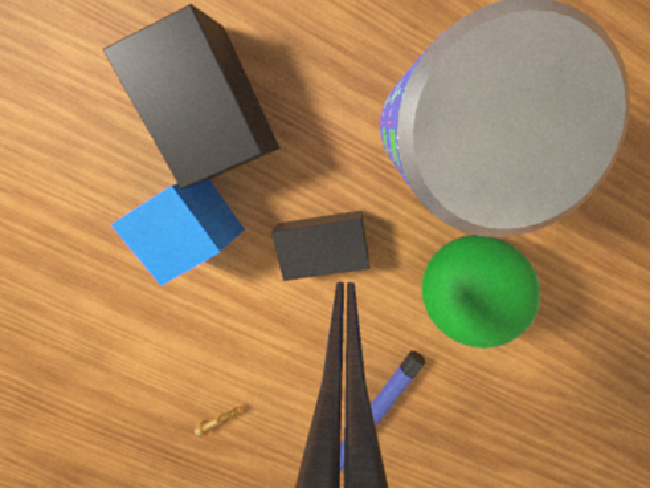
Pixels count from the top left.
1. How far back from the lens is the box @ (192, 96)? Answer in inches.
7.0 inches
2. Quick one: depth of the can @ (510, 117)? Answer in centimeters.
9.1 centimeters
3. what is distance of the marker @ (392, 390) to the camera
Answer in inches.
10.2 inches
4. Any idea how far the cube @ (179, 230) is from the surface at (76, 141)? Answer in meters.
0.102 meters
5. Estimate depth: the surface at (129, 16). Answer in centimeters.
20.6 centimeters
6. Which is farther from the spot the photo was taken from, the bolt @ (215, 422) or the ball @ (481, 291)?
the bolt
